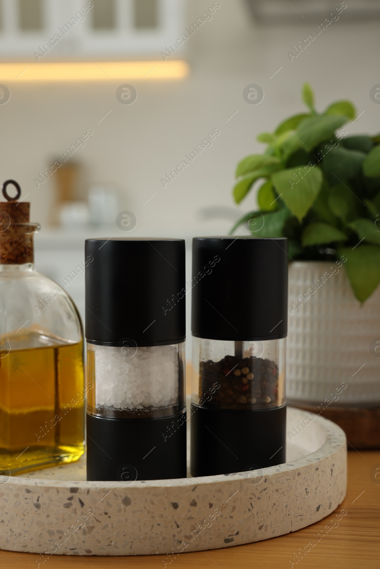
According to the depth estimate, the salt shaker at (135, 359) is 45.9 centimetres from the camera.
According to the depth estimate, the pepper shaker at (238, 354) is 47.9 centimetres from the camera.
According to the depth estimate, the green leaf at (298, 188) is 55.1 centimetres from the camera.
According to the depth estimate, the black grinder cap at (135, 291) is 45.8 centimetres from the camera.
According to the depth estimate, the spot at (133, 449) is 46.2 centimetres from the camera.
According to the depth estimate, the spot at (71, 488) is 41.3 centimetres from the camera.
